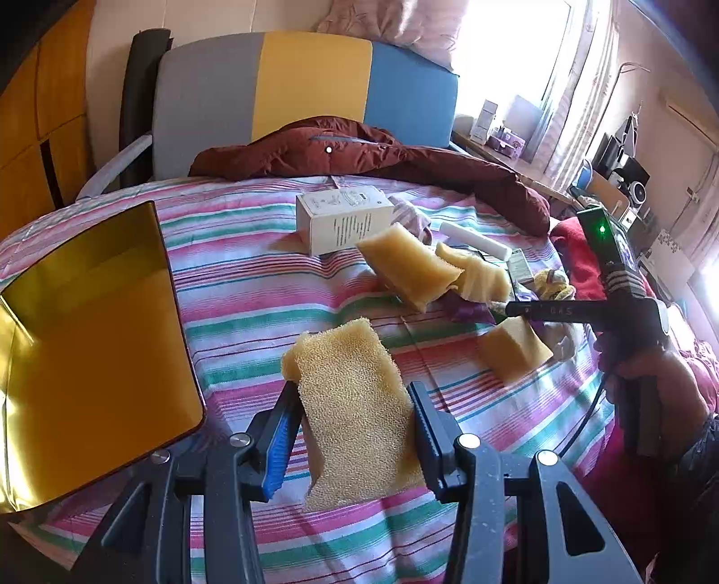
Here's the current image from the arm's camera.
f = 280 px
Question: For this image, determine the depth of pixel (319, 276). (Unit: centimetres)
Answer: 27.7 cm

Question: Check which of pixel (385, 116) and pixel (447, 504) is farther from the camera.
Answer: pixel (385, 116)

Question: If you measured straight from pixel (385, 116) to pixel (279, 541) with a ruler, what would you get in centimetres?
Answer: 108.7 cm

